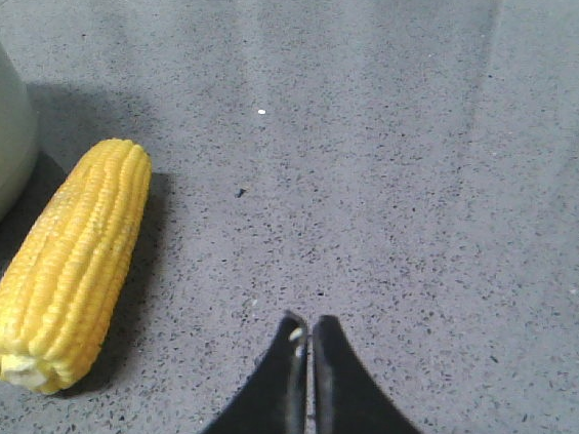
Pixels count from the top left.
Give the distance from the end effector fingertips to the corn at (48, 311).
15.0 centimeters.

